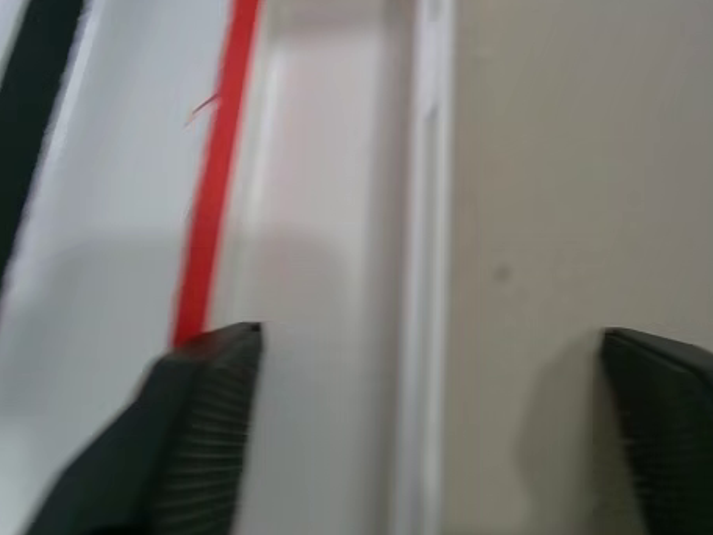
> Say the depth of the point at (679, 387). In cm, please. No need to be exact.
It's about 8cm away.
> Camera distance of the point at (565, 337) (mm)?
It's roughly 97mm from the lens.
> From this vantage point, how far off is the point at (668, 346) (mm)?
About 87mm from the camera.
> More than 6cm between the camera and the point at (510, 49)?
Yes
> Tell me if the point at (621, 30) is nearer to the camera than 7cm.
No
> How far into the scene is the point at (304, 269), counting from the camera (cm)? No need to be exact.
11cm.
